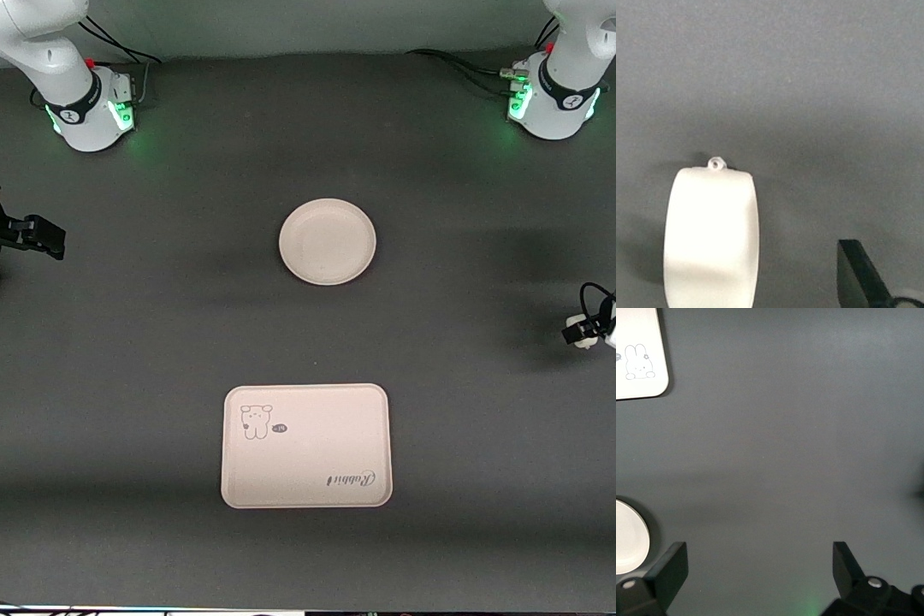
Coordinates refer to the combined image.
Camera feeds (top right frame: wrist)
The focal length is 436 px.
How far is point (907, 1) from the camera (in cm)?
17.8
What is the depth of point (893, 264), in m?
0.202
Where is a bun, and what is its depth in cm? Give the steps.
Location: (710, 242)
Edges: (664, 238), (758, 238)
Span in the image = 758 - 664 = 94 px
Real span ≈ 3.8 cm
Distance from the camera = focal length × real span / span in the image = 436 × 3.8 / 94 = 17.6 cm
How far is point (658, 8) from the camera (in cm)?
18.2
